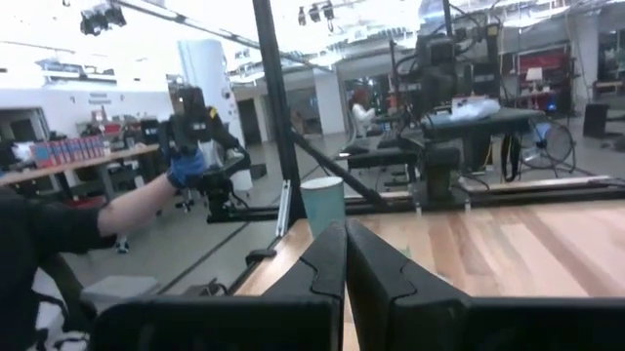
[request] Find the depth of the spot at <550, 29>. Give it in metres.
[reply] 4.337
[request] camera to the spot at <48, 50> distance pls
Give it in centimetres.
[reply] 401.3
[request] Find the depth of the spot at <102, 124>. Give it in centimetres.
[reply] 441.1
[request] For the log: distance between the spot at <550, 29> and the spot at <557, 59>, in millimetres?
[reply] 424
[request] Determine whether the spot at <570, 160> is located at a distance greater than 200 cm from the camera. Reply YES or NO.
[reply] YES
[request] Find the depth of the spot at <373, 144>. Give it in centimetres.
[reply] 142.5
